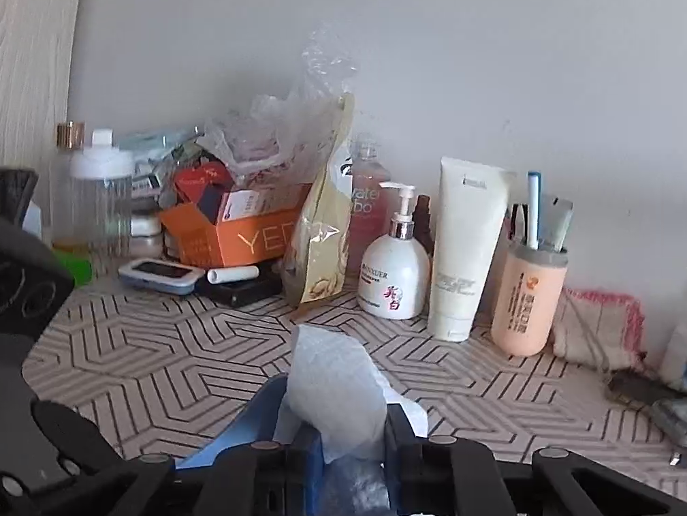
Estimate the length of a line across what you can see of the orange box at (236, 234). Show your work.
True size ≈ 8.4 cm
Edge pixels: (233, 191), (239, 265)
Size in the image = √((239 − 233)² + (265 − 191)²) = 74 px
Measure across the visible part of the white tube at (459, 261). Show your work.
True size ≈ 18.2 cm
Edge pixels: (445, 340), (478, 164)
Size in the image = √((478 − 445)² + (340 − 164)²) = 179 px
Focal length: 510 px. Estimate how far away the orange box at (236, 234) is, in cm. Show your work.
Depth = focal length × true size / size in the image = 510 × 8.4 / 74 = 57.9 cm
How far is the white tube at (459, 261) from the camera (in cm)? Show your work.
Depth = focal length × true size / size in the image = 510 × 18.2 / 179 = 51.9 cm
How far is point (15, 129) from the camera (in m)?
0.926
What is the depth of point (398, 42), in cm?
59.1
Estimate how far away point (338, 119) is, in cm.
45.3
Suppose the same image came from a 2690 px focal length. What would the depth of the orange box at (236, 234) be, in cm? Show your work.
Depth = focal length × true size / size in the image = 2690 × 8.4 / 74 = 305.4 cm
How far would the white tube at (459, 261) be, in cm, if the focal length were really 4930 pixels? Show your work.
Depth = focal length × true size / size in the image = 4930 × 18.2 / 179 = 501.3 cm
